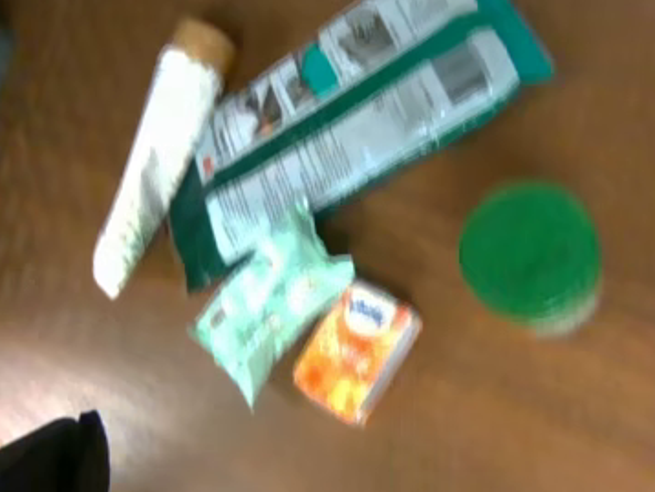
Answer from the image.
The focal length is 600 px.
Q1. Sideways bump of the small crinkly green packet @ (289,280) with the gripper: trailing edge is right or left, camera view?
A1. Right

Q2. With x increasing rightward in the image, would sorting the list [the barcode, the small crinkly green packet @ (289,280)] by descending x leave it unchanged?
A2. Yes

